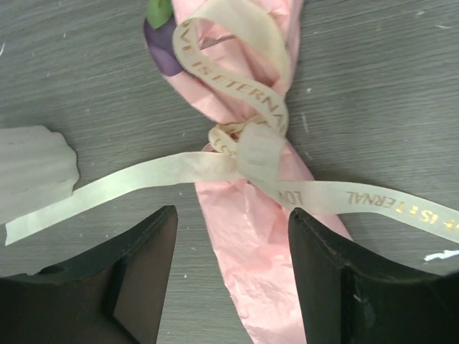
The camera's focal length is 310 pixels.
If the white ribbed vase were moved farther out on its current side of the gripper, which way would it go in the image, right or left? Left
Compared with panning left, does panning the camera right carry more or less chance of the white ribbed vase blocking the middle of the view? Less
